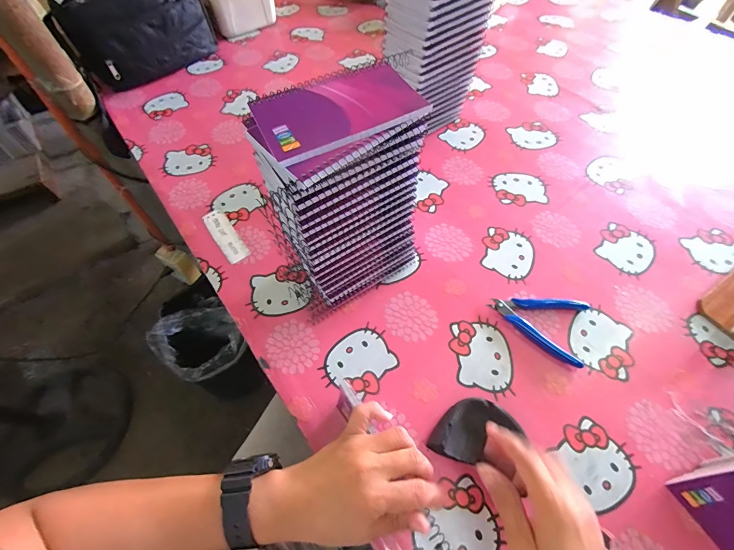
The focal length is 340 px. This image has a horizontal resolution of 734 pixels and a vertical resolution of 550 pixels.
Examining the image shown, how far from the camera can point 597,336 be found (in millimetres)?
418

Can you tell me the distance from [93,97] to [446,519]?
2.812ft

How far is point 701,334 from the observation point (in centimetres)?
41.8

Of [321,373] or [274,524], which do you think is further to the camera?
[321,373]

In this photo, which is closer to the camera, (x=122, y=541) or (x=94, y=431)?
(x=122, y=541)

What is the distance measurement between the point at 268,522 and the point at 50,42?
74.2cm

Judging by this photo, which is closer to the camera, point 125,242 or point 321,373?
point 321,373

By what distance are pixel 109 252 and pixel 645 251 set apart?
6.032 feet

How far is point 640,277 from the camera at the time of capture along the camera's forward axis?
46.0cm

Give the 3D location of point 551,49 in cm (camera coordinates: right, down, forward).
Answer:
(41.5, -50.7, 76.8)

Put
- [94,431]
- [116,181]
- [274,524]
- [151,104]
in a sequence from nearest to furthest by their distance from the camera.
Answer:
[274,524]
[151,104]
[116,181]
[94,431]

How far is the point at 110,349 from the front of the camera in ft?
4.107

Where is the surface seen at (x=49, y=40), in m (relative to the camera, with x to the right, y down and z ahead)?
(-0.490, -0.362, 0.526)

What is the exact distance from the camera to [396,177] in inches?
12.84

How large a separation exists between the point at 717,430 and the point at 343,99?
50.4 centimetres

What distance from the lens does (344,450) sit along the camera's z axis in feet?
0.916

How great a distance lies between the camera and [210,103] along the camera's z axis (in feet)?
2.167

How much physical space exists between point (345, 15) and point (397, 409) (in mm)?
934

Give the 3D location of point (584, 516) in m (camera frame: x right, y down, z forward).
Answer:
(0.149, 0.166, 0.235)

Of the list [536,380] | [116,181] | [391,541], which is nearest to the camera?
[391,541]

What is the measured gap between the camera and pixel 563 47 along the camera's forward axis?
0.764 metres

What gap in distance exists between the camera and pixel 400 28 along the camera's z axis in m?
0.479

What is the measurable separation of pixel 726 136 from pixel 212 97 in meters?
0.954
